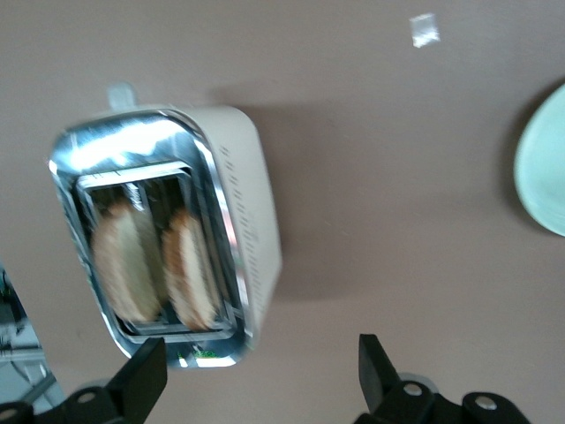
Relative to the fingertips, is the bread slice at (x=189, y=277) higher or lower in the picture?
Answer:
higher
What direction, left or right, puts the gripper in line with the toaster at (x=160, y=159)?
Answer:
left
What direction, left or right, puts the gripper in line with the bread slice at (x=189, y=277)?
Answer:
left
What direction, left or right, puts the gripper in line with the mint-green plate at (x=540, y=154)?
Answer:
right
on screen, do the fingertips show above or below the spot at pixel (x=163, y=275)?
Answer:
below
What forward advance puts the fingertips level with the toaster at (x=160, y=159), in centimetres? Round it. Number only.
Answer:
11
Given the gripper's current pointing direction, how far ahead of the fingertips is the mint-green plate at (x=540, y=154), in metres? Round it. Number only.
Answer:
0.23
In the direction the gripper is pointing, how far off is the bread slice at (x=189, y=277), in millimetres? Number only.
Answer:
118
